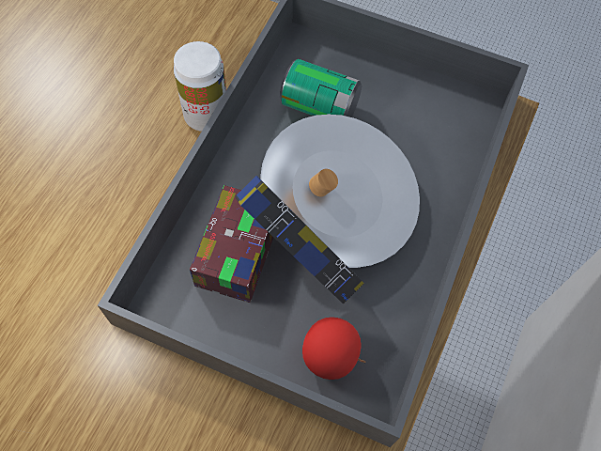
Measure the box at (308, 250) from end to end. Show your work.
Real size ≈ 19.7 cm
Edges: (245, 186), (352, 294)
Apparent size = √((352 - 245)² + (294 - 186)²) = 152 px
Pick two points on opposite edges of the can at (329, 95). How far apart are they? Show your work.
Real size ≈ 11.7 cm
Edges: (284, 79), (356, 105)
Apparent size = √((356 - 284)² + (105 - 79)²) = 77 px
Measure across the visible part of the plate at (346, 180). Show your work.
Real size ≈ 23.1 cm
Edges: (291, 125), (406, 240)
Apparent size = √((406 - 291)² + (240 - 125)²) = 163 px
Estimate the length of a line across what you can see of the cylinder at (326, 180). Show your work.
Real size ≈ 4.0 cm
Edges: (311, 191), (335, 174)
Apparent size = √((335 - 311)² + (191 - 174)²) = 29 px
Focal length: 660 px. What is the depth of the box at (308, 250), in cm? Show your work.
Depth = focal length × real size / apparent size = 660 × 19.7 / 152 = 85.5 cm
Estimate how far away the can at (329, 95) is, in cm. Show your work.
Depth = focal length × real size / apparent size = 660 × 11.7 / 77 = 100.3 cm
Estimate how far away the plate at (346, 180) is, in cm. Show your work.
Depth = focal length × real size / apparent size = 660 × 23.1 / 163 = 93.5 cm
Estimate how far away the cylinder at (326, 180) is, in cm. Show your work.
Depth = focal length × real size / apparent size = 660 × 4.0 / 29 = 91.0 cm
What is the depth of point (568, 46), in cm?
219.0
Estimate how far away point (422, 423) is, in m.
1.636
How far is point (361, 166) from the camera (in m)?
0.974
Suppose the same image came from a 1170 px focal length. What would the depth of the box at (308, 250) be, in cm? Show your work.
Depth = focal length × real size / apparent size = 1170 × 19.7 / 152 = 151.6 cm
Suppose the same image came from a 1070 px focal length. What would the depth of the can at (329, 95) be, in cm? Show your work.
Depth = focal length × real size / apparent size = 1070 × 11.7 / 77 = 162.6 cm
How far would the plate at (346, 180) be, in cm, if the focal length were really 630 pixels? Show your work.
Depth = focal length × real size / apparent size = 630 × 23.1 / 163 = 89.3 cm
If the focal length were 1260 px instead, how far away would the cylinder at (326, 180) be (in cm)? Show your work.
Depth = focal length × real size / apparent size = 1260 × 4.0 / 29 = 173.8 cm
